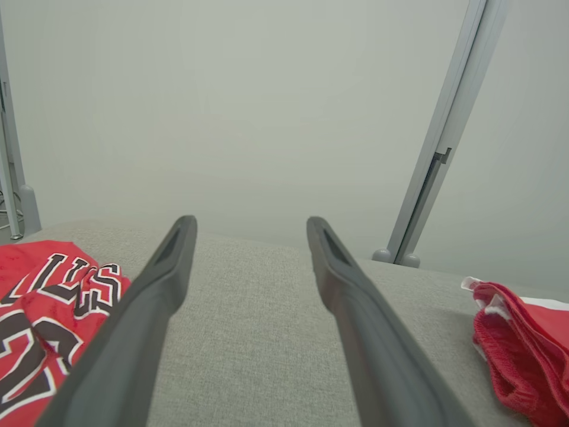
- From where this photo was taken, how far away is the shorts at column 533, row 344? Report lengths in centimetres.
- 22.3 centimetres.
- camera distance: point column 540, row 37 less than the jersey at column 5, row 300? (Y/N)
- N.
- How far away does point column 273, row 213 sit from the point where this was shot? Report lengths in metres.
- 0.697 metres.
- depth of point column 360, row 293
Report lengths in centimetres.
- 7.6 centimetres.
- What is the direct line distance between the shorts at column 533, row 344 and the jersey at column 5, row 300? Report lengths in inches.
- 15.2 inches.
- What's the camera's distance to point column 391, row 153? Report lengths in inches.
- 24.7 inches.
